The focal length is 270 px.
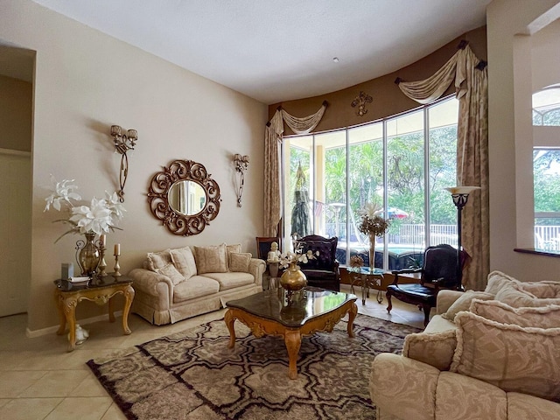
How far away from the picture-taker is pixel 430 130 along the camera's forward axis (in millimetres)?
4469

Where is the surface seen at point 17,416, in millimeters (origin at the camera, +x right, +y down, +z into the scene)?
(-1811, 1425, 1888)

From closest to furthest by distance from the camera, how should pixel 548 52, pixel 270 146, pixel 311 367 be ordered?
pixel 311 367, pixel 548 52, pixel 270 146

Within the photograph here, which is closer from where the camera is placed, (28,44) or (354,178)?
(28,44)

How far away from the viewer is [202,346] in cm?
288

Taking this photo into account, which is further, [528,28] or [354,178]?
[354,178]

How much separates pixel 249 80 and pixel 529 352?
5206 mm

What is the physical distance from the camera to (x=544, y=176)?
416cm

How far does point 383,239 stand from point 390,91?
103 inches

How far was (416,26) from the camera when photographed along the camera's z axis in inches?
141

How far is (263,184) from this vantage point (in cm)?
605

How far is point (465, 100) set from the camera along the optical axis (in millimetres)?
3613

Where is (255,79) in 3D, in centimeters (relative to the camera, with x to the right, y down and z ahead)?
(-46, -239, 502)

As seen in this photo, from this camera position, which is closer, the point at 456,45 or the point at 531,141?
the point at 531,141

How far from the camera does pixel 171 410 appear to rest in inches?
75.3

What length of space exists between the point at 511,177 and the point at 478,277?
129 cm

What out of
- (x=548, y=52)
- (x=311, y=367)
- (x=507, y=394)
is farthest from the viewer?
(x=548, y=52)

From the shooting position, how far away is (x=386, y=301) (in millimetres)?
4527

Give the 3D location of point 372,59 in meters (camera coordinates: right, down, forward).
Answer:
(1.47, -2.39, 4.37)

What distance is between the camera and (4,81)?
379cm

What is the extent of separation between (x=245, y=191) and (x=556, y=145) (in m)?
5.12

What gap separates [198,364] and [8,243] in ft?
11.2

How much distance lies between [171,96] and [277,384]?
14.3 feet
